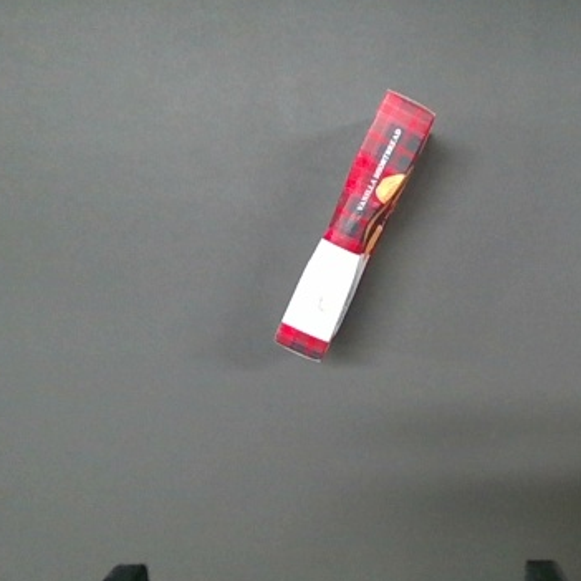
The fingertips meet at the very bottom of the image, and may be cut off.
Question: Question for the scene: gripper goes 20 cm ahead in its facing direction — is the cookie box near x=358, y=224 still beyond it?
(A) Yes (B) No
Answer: A

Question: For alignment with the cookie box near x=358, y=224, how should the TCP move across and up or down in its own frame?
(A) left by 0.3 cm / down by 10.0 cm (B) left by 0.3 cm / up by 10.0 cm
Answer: B

